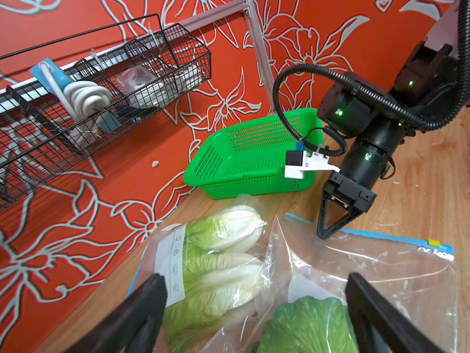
Is the gripper's horizontal pixel coordinate larger or smaller than the blue strip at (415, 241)'s, when x is measured from the right edge of the camera image?
=> Larger
If an object sitting exactly at the photo's centre swapped places with the blue strip, which way would that object move, right or left?
=> Right
